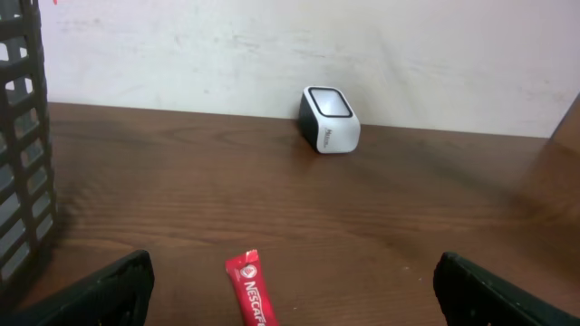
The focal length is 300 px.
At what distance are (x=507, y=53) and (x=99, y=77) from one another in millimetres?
871

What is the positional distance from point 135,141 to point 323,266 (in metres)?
0.347

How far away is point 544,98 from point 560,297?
65.9cm

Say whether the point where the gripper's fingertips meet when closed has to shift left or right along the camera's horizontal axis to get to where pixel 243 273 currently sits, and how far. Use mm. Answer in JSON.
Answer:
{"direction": "left", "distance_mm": 46}

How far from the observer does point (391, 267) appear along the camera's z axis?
1.094 feet

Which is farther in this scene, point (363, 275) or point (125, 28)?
point (125, 28)

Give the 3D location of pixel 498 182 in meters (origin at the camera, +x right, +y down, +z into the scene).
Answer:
(0.403, 0.037, 0.569)

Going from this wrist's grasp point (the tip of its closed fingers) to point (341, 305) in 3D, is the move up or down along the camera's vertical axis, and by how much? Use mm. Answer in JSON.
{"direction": "down", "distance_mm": 103}

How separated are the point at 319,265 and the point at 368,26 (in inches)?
18.87

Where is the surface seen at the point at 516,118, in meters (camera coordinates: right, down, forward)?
(0.613, -0.125, 0.798)

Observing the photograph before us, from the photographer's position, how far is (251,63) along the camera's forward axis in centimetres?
56.9

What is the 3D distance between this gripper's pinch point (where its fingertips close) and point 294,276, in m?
0.221

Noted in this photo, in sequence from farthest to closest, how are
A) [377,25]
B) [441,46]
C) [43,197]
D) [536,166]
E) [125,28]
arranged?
[536,166], [441,46], [377,25], [125,28], [43,197]

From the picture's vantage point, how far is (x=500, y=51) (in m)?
0.675

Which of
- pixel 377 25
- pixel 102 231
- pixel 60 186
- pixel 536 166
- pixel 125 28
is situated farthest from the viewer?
pixel 536 166

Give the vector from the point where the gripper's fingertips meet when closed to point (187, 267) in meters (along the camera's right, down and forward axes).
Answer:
(-0.101, 0.068, 0.190)

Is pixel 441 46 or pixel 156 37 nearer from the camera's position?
pixel 156 37

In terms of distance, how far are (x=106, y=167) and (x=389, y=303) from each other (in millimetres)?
386

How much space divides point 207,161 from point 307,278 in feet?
0.785

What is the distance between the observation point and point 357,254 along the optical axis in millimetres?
342

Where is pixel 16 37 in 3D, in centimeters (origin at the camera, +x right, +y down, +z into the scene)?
(-16.4, -7.5, 17.4)

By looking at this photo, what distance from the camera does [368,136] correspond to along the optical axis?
0.651 metres

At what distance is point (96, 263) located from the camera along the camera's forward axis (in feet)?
0.890

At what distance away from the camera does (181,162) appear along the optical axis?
43.6 centimetres

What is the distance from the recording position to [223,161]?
0.456 metres

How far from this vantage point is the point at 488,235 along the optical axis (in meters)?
0.417

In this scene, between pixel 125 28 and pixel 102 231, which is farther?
pixel 125 28
